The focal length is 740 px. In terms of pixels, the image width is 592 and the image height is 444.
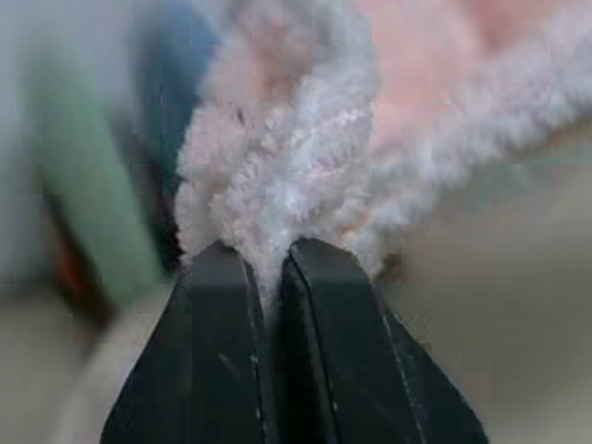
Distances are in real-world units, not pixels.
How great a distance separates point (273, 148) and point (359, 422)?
0.042 metres

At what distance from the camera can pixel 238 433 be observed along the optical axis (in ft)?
0.204

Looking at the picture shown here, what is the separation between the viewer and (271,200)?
0.090 m

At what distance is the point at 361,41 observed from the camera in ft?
0.349

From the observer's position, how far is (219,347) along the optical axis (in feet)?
0.228

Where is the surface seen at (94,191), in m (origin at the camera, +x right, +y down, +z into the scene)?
(-0.106, -0.016, 0.379)

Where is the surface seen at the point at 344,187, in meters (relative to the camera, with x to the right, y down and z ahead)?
(0.006, -0.005, 0.099)

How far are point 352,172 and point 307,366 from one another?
36 millimetres

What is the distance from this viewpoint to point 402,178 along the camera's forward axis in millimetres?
113

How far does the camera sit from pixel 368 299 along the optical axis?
0.252 feet

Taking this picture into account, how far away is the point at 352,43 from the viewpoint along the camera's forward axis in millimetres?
105

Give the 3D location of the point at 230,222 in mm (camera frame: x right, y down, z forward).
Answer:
(-8, 0, 91)

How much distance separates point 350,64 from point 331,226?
0.023 meters

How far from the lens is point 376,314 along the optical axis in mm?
75

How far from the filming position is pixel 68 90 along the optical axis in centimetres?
38.2
